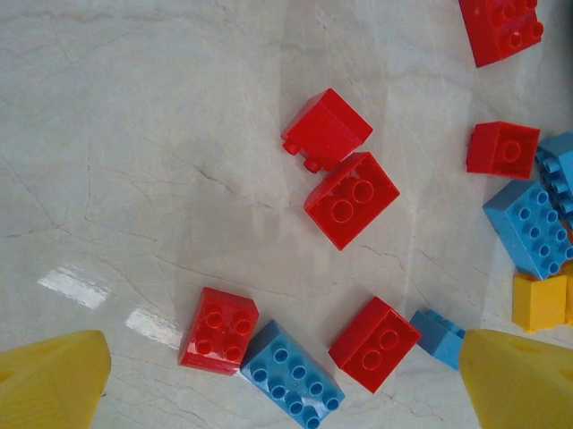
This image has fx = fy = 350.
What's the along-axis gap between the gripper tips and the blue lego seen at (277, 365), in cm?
7.4 cm
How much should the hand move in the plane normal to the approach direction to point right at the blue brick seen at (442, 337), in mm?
right by 97 mm and down by 87 mm
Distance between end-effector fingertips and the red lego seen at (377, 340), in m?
0.138 m
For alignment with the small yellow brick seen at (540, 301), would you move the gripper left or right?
right
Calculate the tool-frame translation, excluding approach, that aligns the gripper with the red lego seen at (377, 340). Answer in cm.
right by 5.7 cm and down by 8.8 cm
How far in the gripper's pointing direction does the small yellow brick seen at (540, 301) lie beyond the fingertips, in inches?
5.0 in
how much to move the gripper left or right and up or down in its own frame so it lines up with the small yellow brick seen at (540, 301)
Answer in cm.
right by 18.3 cm and down by 9.0 cm
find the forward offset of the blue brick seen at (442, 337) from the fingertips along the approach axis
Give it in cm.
9.0 cm
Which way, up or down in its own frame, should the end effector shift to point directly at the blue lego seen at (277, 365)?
down
